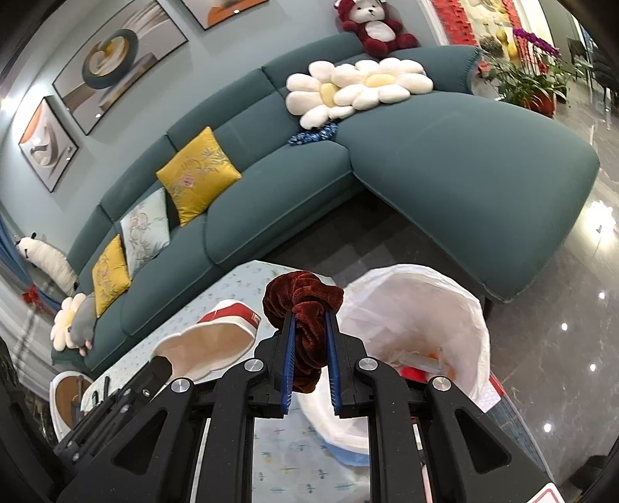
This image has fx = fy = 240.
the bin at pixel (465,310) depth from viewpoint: 26.1 cm.
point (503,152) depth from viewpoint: 42.7 cm.
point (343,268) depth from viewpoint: 102.4 cm.
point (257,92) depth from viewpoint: 116.7 cm.
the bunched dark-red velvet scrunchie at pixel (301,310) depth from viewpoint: 11.2 cm.
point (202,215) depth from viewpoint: 115.6 cm.
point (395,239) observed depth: 98.7 cm.
